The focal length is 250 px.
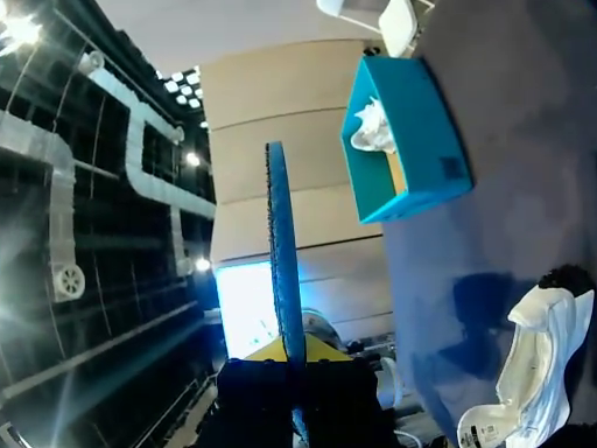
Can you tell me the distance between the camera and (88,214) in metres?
3.020

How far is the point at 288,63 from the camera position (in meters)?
2.177

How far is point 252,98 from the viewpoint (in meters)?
2.274

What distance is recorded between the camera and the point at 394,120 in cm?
37.3

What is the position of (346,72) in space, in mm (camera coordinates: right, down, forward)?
(506, -1615, 2222)

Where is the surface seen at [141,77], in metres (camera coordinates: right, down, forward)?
(-3.472, -3.387, 3.955)

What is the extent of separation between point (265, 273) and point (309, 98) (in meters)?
1.772

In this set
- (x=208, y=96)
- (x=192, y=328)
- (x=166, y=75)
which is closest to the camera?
(x=166, y=75)

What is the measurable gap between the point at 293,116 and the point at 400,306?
2120 millimetres

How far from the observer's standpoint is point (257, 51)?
211.6 centimetres

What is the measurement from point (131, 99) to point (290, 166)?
4330 millimetres

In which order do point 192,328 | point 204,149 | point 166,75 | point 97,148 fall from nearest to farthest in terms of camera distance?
point 166,75 → point 97,148 → point 192,328 → point 204,149

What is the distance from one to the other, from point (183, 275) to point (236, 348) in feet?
14.038

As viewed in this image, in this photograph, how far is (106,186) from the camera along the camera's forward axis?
3.485 metres

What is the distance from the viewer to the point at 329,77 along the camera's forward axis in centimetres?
223.6

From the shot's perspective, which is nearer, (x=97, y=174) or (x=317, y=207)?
(x=317, y=207)

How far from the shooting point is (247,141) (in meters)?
2.358

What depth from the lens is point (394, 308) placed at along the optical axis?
884 millimetres

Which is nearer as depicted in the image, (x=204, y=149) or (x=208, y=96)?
(x=208, y=96)

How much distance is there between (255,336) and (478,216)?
1.807 metres

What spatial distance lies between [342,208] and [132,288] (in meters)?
4.125

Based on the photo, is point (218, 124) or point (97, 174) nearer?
point (218, 124)

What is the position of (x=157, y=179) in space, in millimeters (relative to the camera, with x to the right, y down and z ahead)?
(-3157, -1074, 4848)
